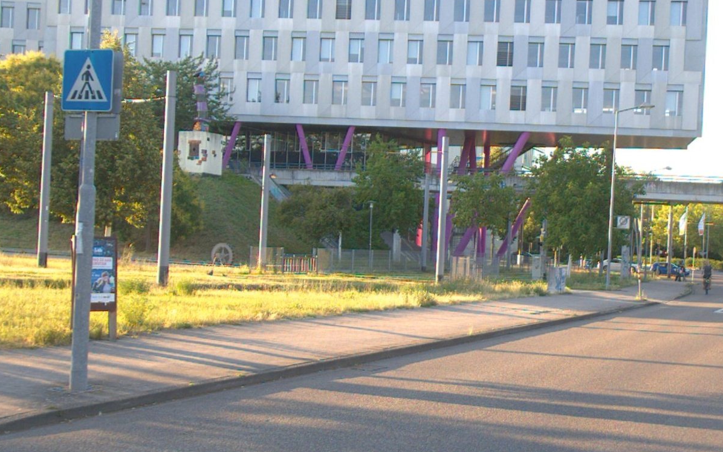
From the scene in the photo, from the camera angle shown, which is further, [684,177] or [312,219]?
[684,177]

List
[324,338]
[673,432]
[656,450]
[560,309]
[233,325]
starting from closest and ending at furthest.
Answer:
[656,450] → [673,432] → [324,338] → [233,325] → [560,309]

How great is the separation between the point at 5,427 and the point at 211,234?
55.7 metres

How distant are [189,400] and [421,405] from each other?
2.33 metres

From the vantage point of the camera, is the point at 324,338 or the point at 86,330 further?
the point at 324,338

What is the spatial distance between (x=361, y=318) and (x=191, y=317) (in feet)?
12.8

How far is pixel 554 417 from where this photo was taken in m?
9.31

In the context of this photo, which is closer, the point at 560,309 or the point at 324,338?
the point at 324,338

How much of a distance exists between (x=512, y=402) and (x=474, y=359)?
420 cm

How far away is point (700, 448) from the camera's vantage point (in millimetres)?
7683

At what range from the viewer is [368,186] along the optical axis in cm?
6608

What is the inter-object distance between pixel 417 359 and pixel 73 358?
4952 mm

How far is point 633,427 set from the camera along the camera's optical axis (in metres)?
8.61

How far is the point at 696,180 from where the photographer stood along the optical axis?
225ft

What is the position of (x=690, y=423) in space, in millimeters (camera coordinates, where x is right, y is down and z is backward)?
(3094, 1773, -8993)

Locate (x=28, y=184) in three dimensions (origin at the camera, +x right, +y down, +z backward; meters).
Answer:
(-16.46, -1.97, -49.72)

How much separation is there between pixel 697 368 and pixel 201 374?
23.2 feet

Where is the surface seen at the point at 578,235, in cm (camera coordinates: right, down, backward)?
(1185, 48, -5255)

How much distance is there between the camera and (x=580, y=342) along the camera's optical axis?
17.7 meters

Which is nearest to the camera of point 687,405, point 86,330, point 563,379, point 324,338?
point 687,405

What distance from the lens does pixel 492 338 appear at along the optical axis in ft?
59.9

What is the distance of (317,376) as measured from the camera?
12.0 m

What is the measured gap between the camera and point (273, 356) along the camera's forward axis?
12.9m
